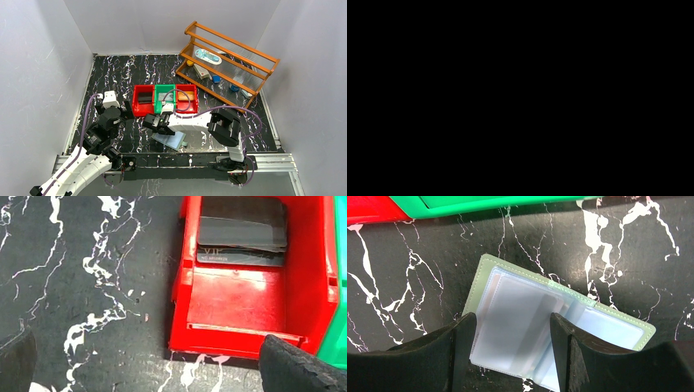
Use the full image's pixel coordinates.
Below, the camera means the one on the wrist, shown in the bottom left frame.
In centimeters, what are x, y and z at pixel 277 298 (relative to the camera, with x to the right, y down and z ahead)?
(9.9, 0.5, 36.9)

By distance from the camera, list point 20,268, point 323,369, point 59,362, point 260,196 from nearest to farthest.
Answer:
point 323,369 → point 59,362 → point 20,268 → point 260,196

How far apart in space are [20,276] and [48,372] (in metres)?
0.095

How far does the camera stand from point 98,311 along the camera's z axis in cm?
34.6

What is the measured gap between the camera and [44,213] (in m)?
0.373

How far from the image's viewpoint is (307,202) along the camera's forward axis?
0.348m

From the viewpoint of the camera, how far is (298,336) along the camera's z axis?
0.313 m

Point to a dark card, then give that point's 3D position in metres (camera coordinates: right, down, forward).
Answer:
[242, 232], at (0.066, -0.060, 0.372)

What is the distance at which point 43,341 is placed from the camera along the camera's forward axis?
13.04 inches

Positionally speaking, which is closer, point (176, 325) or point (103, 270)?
point (176, 325)

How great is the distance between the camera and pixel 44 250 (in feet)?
1.179

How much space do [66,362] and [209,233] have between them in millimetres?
179

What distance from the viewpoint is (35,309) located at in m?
0.340

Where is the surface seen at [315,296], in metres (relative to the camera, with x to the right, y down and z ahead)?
(0.113, 0.002, 0.310)

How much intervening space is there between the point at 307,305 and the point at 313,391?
0.762 ft

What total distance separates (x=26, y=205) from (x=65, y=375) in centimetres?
17.6

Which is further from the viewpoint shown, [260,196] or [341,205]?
[260,196]

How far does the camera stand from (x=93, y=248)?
1.200 ft
